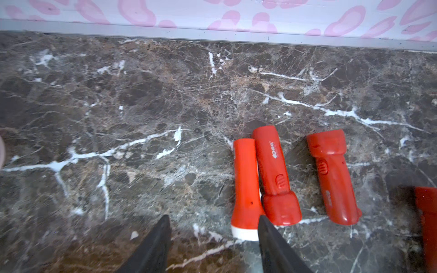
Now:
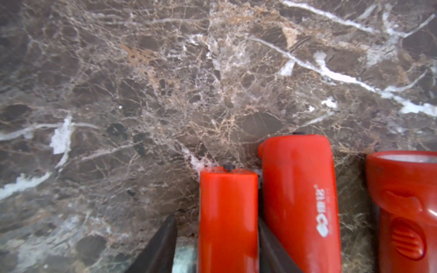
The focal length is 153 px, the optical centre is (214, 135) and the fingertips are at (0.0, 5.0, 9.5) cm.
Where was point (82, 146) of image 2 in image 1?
[185, 137]
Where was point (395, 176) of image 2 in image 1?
[313, 140]
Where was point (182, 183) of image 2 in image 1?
[224, 151]
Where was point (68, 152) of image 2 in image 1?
[180, 140]
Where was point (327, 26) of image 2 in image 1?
[282, 80]
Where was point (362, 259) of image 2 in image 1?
[313, 186]
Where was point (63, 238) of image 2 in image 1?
[180, 174]
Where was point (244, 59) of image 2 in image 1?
[246, 98]
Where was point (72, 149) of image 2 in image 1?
[181, 139]
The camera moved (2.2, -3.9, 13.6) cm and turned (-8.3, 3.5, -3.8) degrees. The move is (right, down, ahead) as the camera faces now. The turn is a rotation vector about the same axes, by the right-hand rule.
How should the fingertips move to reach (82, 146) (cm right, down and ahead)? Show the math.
Match in image 1: (185, 137)
Lens distortion: small
Without the rotation = (185, 137) rotated by (8.3, -3.5, 3.8) degrees = (176, 112)
Shift in x = 176 − 82 = 94 px
Pixels from centre = 176 − 214 = -38 px
Depth = (focal length × move right − pixels from centre × move ahead) ÷ shift = (153 × 2.2 − (-38) × 13.6) ÷ 94 = (336.6 − (-516.8)) ÷ 94 = 853.4 ÷ 94 = 9.1 cm
Right of the camera = (x − centre x) × depth ÷ focal length = (82 − 214) × 9.1 ÷ 153 = -7.9 cm
Down from the camera = (y − centre y) × depth ÷ focal length = (146 − 135) × 9.1 ÷ 153 = 0.7 cm
Offset = (right, down, depth) − fingertips = (-7.9, 0.7, 9.1) − (0.0, 5.0, 9.5) = (-7.9, -4.3, -0.4) cm
Would closing now pinch that exact spot? no
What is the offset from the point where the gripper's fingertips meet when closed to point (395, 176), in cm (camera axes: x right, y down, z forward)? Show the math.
Match in image 1: (313, 140)
Lens distortion: small
Without the rotation = (313, 140) rotated by (8.3, -3.5, 3.8) degrees = (301, 124)
Shift in x = 301 − 395 = -94 px
Pixels from centre = 301 − 214 = 87 px
Depth = (focal length × move right − pixels from centre × move ahead) ÷ shift = (153 × 2.2 − 87 × 13.6) ÷ (-94) = (336.6 − 1183.2) ÷ (-94) = -846.6 ÷ (-94) = 9.0 cm
Right of the camera = (x − centre x) × depth ÷ focal length = (395 − 214) × 9.0 ÷ 153 = 10.6 cm
Down from the camera = (y − centre y) × depth ÷ focal length = (176 − 135) × 9.0 ÷ 153 = 2.4 cm
Offset = (right, down, depth) − fingertips = (10.6, 2.4, 9.0) − (0.0, 5.0, 9.5) = (10.6, -2.6, -0.5) cm
Would closing now pinch that exact spot? no
